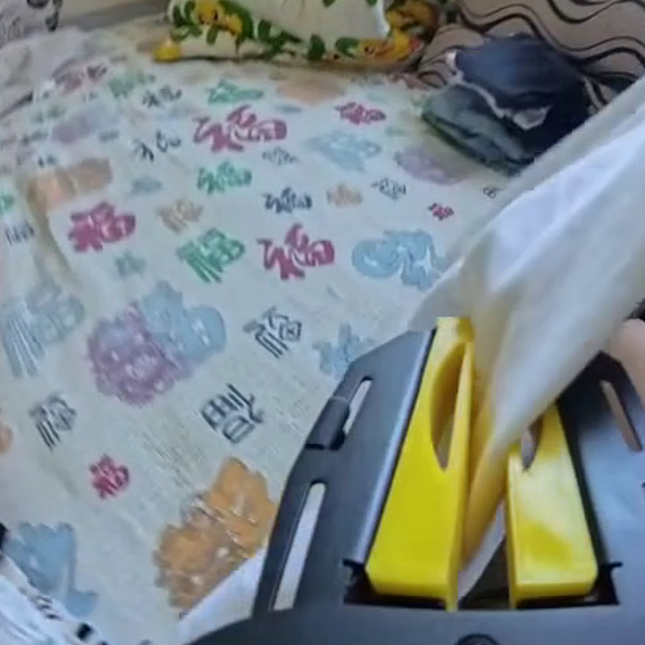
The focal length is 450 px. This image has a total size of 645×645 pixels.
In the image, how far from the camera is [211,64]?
4.975 feet

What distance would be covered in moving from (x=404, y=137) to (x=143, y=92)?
34.84 inches

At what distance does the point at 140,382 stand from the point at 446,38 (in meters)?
1.515

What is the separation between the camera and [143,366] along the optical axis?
72.2 cm

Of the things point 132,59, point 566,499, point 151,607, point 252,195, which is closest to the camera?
point 566,499

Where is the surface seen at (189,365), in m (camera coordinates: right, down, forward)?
(-0.214, 0.067, 0.720)

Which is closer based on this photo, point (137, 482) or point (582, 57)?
point (137, 482)

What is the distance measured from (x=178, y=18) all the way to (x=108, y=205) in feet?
3.893

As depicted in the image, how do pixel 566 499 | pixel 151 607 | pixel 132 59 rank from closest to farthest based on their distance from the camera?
1. pixel 566 499
2. pixel 151 607
3. pixel 132 59

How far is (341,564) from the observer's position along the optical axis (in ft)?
0.219

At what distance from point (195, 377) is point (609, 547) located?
69.5cm

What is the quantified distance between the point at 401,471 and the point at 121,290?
0.847 m

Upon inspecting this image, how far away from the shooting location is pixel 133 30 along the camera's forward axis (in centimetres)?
181.3

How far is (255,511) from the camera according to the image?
0.577 meters

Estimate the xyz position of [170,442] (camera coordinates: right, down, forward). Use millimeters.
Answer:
(-227, 168, 642)

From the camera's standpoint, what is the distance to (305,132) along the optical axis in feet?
3.899

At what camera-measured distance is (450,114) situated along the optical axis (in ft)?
3.900

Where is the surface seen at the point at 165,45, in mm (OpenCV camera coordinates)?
(-686, -1019, 1543)

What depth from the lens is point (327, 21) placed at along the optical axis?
137.7 cm

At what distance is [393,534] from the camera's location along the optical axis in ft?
0.226

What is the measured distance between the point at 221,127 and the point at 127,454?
89.8 cm

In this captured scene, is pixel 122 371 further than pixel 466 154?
No

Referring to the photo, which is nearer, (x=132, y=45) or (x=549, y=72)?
(x=549, y=72)
